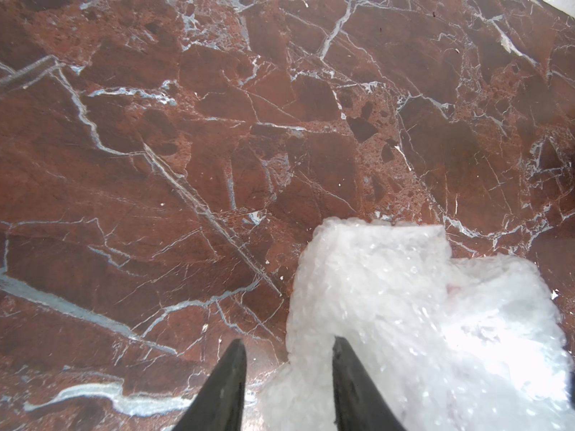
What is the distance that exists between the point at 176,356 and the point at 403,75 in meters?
0.307

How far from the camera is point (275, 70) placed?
0.209 metres

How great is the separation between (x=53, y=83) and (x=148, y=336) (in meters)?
0.169

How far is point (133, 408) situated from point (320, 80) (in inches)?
10.44

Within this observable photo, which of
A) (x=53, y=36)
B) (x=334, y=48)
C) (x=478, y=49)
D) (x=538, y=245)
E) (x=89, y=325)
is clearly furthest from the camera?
(x=478, y=49)

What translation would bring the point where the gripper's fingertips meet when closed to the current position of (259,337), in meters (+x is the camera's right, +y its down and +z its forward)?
(-0.020, 0.030, 0.075)

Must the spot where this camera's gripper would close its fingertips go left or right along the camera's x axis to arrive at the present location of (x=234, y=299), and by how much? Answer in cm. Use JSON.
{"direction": "left", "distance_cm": 3.8}

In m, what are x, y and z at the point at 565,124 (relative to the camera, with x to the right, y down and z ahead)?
(0.369, -0.114, 0.317)

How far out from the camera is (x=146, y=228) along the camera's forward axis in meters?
0.163

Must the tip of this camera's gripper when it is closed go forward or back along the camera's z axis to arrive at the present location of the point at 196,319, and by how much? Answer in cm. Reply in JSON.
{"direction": "forward", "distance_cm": 6.6}

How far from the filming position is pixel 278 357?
172mm

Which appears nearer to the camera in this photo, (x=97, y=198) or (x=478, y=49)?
(x=97, y=198)

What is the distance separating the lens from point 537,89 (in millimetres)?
313

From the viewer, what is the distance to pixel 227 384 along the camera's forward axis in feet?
0.233

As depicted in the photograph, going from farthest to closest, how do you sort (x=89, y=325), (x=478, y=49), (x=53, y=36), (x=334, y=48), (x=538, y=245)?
(x=478, y=49), (x=538, y=245), (x=334, y=48), (x=53, y=36), (x=89, y=325)

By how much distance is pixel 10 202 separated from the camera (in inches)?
5.70

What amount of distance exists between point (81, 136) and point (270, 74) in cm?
14.6

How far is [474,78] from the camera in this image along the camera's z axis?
28.1 cm

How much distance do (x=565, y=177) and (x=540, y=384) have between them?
319 mm

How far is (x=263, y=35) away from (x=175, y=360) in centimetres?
24.7

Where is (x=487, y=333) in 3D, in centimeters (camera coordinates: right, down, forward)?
(8.8, 4.9, 10.6)

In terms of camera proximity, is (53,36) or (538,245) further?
(538,245)

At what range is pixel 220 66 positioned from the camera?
0.196 meters

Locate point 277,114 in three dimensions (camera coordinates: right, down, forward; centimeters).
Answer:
(-0.8, -8.0, 20.3)

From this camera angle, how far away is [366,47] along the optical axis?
0.242 metres

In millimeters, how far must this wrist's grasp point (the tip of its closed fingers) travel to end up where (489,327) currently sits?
90

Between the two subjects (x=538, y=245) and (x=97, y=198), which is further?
(x=538, y=245)
